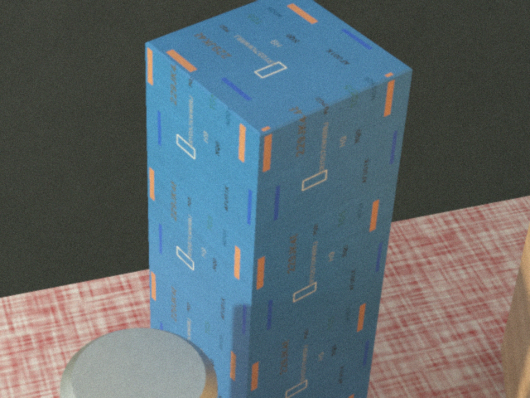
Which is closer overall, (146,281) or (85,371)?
(85,371)

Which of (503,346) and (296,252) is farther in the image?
(503,346)

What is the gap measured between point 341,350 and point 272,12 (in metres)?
0.149

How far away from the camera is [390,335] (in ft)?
2.127

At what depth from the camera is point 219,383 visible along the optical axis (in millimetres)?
546

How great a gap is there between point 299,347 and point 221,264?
5.7 centimetres

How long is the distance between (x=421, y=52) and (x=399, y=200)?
0.161 m

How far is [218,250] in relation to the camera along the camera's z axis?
50.2 cm

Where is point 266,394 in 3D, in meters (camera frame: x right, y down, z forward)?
(0.001, 0.080, 0.539)

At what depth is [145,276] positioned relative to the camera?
0.673 meters

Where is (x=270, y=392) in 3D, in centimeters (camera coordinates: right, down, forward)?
(0.2, 7.9, 54.0)

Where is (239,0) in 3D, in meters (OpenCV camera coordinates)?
(-0.019, -0.152, 1.010)

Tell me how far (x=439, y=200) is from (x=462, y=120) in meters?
0.091

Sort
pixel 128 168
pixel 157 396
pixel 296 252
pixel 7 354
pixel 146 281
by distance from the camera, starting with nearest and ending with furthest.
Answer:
1. pixel 157 396
2. pixel 296 252
3. pixel 7 354
4. pixel 146 281
5. pixel 128 168

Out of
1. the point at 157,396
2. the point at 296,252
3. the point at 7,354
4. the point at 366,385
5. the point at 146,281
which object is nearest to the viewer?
the point at 157,396

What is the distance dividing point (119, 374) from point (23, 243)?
0.669m

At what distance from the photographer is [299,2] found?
1.676ft

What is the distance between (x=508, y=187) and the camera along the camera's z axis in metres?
1.242

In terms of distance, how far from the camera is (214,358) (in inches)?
21.28

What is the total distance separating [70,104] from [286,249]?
0.560 meters

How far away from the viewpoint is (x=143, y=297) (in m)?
0.661

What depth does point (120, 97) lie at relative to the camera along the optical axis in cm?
103.1
